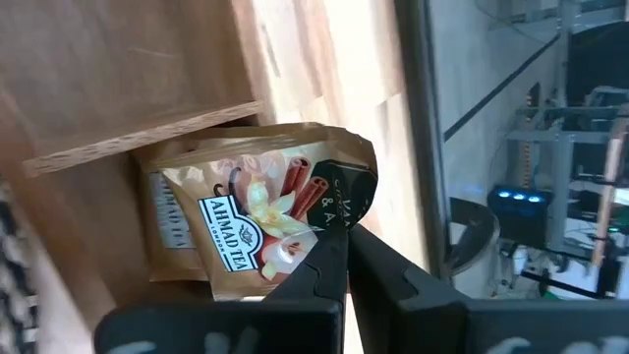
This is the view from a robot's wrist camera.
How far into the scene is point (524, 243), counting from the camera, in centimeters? Around 316.7 centimeters.
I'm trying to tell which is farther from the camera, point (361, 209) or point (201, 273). Point (201, 273).
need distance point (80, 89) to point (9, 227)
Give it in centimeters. Around 5.2 centimeters.
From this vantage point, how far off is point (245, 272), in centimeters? Around 11.4 centimeters.
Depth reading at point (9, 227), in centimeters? Around 10.5 centimeters.
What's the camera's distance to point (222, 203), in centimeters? Around 10.6 centimeters.
